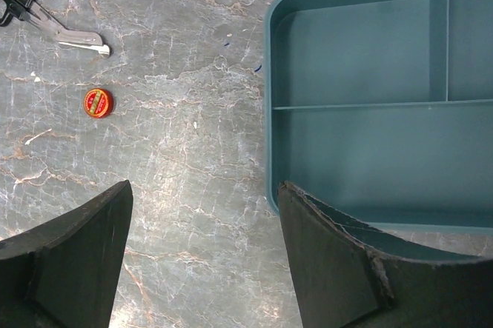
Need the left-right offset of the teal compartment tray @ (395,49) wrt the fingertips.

13.0 centimetres to the right

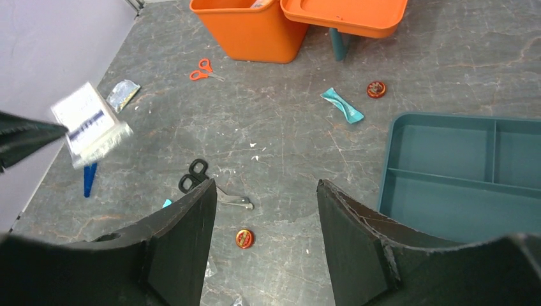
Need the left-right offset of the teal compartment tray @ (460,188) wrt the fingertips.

22.2 centimetres to the right

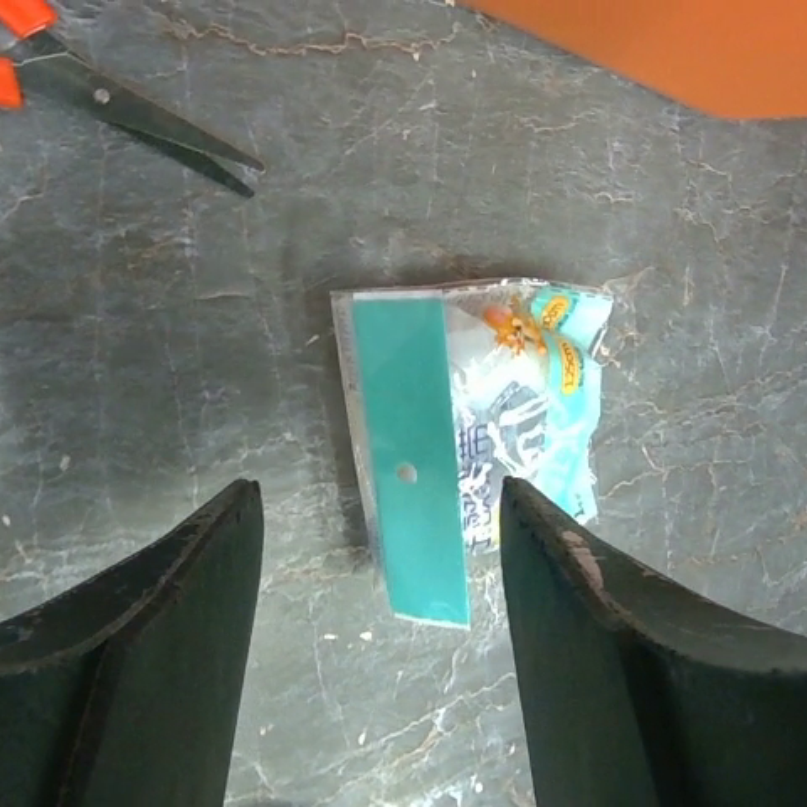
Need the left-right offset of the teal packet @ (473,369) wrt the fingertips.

2.0 centimetres to the right

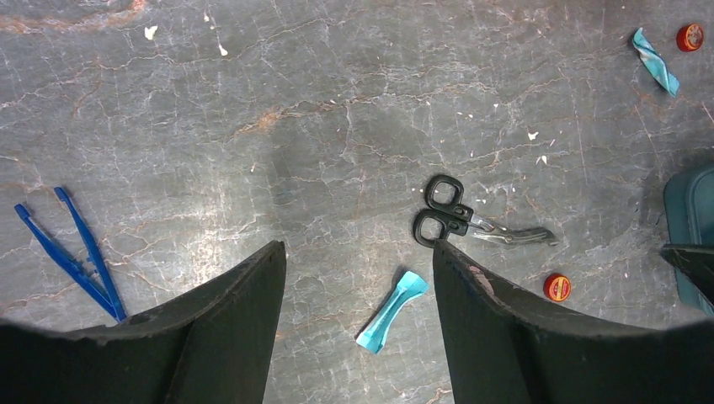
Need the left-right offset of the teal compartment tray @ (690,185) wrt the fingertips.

33.3 centimetres to the right

